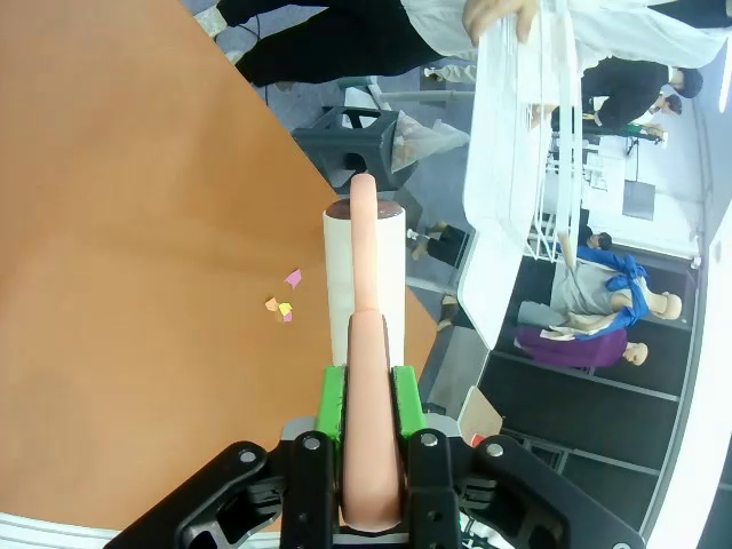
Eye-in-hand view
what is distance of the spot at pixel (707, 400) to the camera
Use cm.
approx. 311.5 cm
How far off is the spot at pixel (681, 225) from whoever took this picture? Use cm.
approx. 398.5 cm
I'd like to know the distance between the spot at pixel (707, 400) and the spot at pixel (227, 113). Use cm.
approx. 480.0 cm
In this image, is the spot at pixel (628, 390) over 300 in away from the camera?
no
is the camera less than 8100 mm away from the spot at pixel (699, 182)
yes
